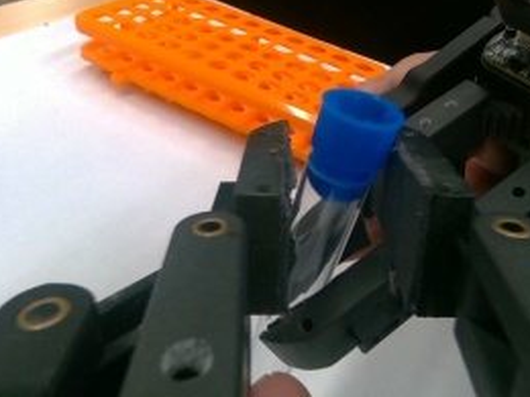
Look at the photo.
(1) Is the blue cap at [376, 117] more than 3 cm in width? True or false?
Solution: false
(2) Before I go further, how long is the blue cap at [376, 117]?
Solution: about 2.4 cm
